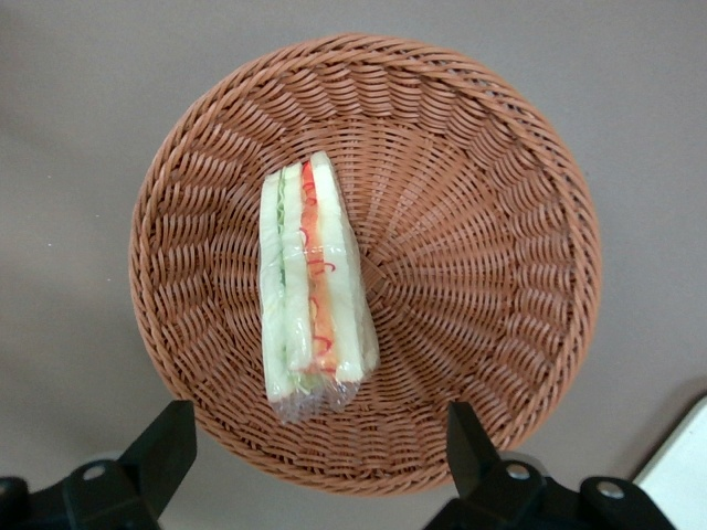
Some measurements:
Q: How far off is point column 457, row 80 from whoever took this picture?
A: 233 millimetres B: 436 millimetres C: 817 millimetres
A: A: 233 millimetres
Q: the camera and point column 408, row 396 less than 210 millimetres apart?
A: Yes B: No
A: B: No
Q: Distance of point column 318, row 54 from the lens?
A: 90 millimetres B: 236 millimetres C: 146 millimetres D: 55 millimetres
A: B: 236 millimetres
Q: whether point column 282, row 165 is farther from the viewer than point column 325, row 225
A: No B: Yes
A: B: Yes
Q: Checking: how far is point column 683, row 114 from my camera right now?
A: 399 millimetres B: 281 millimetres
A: B: 281 millimetres
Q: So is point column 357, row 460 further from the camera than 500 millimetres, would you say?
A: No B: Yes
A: A: No
